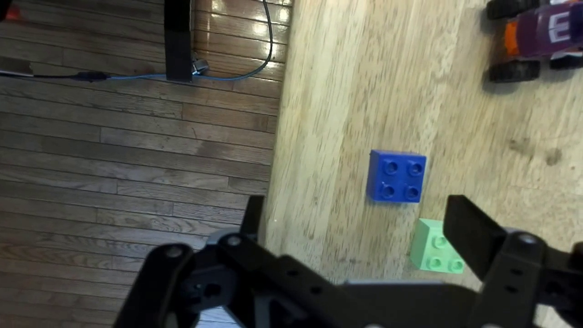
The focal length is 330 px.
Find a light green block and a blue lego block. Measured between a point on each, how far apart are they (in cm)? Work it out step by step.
Light green block: pixel (436, 258), depth ≈ 22.5 cm
Blue lego block: pixel (395, 167), depth ≈ 21.7 cm
Gap in the image plane ≈ 6.8 cm
Depth gap = 22.5 - 21.7 = 0.8 cm
Straight-line distance = √(gap in the image plane² + depth gap²) = √(6.8² + 0.8²) = 6.8 cm
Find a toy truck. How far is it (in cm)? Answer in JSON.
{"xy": [543, 32], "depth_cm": 18.0}
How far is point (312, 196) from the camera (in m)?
0.241
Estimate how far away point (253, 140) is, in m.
1.171
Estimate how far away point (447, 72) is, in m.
0.226
